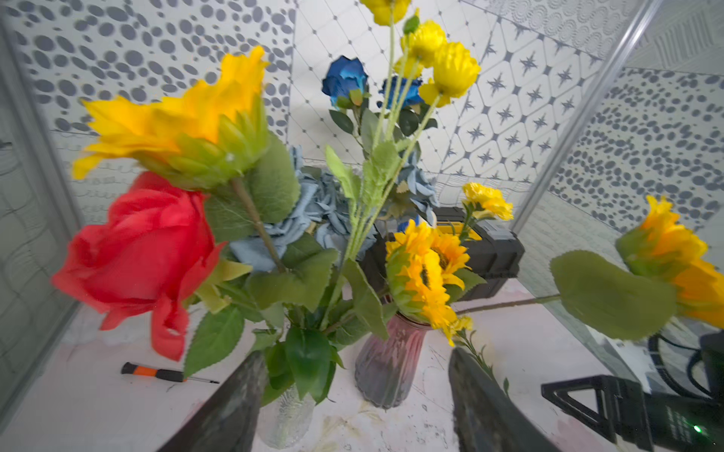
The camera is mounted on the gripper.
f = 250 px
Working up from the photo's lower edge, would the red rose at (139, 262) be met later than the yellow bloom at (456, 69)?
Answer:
No
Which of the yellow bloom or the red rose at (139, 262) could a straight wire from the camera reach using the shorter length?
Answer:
The red rose
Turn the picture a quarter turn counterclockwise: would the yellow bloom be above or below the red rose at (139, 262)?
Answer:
Above
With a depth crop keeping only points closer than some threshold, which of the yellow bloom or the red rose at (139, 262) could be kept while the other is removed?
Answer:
The red rose
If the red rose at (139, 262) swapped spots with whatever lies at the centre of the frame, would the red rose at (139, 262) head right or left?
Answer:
Right
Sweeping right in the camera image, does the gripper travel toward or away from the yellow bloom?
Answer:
Toward
